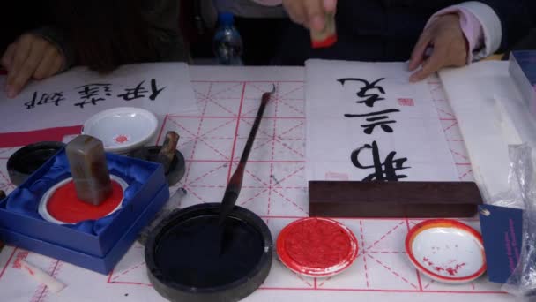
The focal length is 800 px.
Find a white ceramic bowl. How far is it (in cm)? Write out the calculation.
Position in the image: (446, 251)
Edges: (406, 237), (485, 265)
Apparent size = √((485 - 406)² + (265 - 237)²) = 84 px
Real size ≈ 8.6 cm
Depth = focal length × real size / apparent size = 800 × 8.6 / 84 = 81.9 cm
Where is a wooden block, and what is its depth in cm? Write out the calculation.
Position in the image: (393, 199)
Edges: (310, 199), (481, 200)
Apparent size = √((481 - 310)² + (200 - 199)²) = 171 px
Real size ≈ 18.7 cm
Depth = focal length × real size / apparent size = 800 × 18.7 / 171 = 87.5 cm
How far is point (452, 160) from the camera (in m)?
0.959
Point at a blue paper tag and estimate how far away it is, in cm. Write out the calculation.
Position in the image: (501, 239)
Edges: (500, 207), (502, 283)
Apparent size = √((502 - 500)² + (283 - 207)²) = 76 px
Real size ≈ 7.8 cm
Depth = focal length × real size / apparent size = 800 × 7.8 / 76 = 82.1 cm
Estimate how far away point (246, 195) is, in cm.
91.5
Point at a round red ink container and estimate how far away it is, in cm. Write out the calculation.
Position in the image: (75, 207)
Edges: (38, 208), (122, 196)
Apparent size = √((122 - 38)² + (208 - 196)²) = 85 px
Real size ≈ 9.1 cm
Depth = focal length × real size / apparent size = 800 × 9.1 / 85 = 85.6 cm
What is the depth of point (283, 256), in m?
0.815
